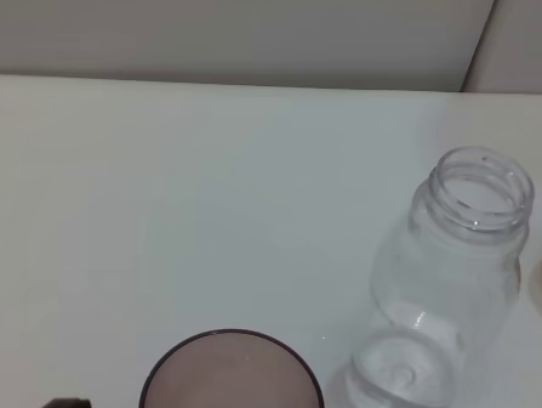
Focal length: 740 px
Prompt: Looking at this photo, is the bottle near (443, 296) farther from the camera than the point at (33, 341)?
A: Yes B: No
Response: B

Prompt: Find the difference in distance from the camera, the point at (86, 108) versus the point at (95, 315).
A: 3.2 inches B: 2.1 inches C: 4.9 inches
Response: C

Prompt: Depth of the point at (278, 370) from the viewer?
A: 20.7 inches B: 10.9 inches
Response: B

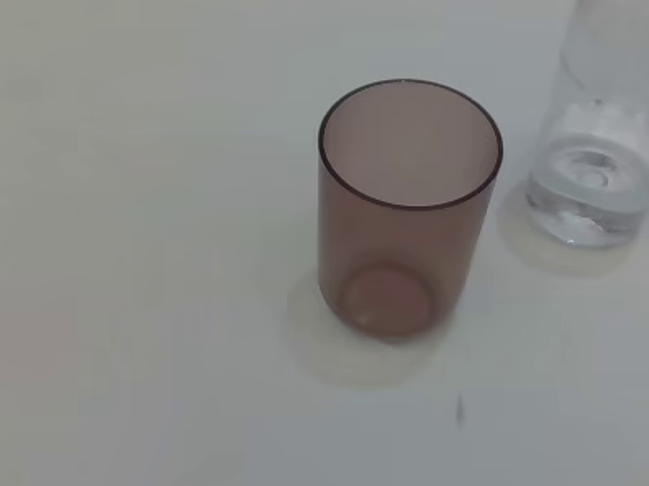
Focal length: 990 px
Prompt: Looking at this photo, is the bottle near (628, 72) farther from the camera than the pinkish-brown cup near (408, 211)?
A: Yes B: No
Response: A

Prompt: Find the difference in distance from the camera, the point at (300, 97) versus the point at (633, 457).
A: 5.4 inches B: 8.9 inches
Response: A

Prompt: Depth of the point at (199, 298) from the viewer?
A: 8.5 inches B: 16.9 inches C: 4.3 inches D: 2.2 inches
Response: B

